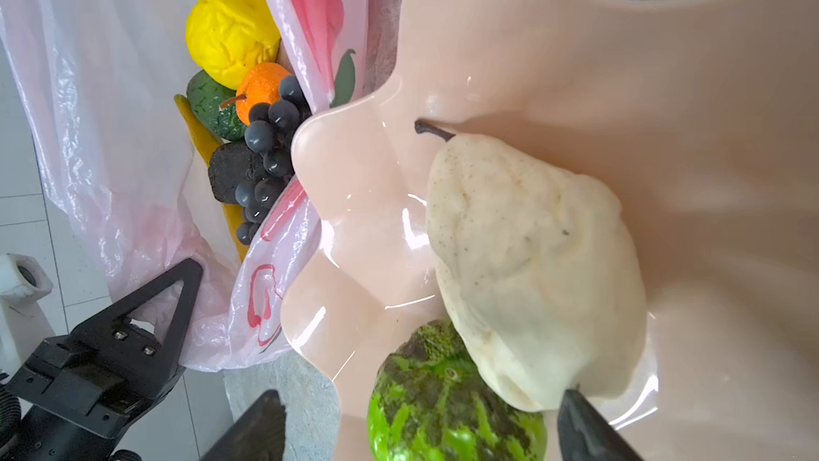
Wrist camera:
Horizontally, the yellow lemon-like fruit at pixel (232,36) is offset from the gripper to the left.
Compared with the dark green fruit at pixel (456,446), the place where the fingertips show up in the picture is higher.
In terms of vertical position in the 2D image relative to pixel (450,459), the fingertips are further up.
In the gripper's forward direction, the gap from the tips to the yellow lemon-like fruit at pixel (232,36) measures 22.9 cm.
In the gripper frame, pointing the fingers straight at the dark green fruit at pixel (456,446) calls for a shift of 1.4 cm to the right and 3.1 cm down.
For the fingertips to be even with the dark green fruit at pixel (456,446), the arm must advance 1.0 cm.
